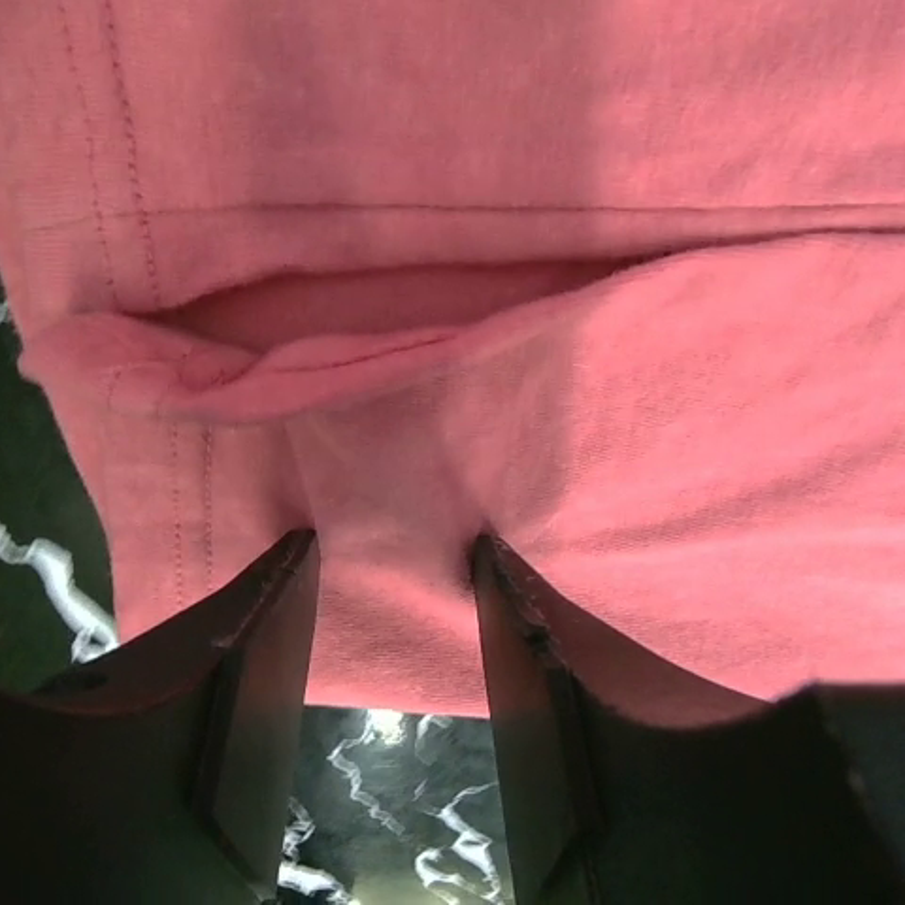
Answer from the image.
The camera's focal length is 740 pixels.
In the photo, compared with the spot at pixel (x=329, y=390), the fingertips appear lower.
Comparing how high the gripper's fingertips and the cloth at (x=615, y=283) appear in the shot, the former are lower.
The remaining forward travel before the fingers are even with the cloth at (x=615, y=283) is 1.2 cm.
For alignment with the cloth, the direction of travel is right.
